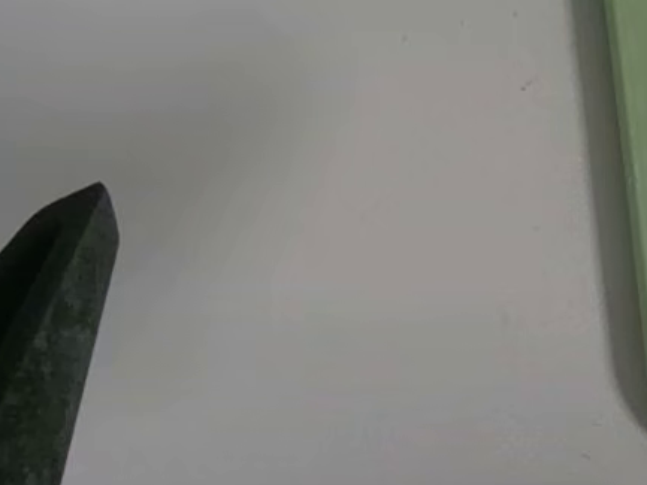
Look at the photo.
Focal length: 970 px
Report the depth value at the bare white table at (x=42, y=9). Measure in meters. 0.263
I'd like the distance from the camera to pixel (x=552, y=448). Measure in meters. 0.263
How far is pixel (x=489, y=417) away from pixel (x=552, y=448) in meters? 0.020
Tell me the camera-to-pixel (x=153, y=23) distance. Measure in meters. 0.263
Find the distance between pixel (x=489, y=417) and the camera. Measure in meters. 0.263
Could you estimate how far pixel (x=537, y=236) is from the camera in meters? 0.264
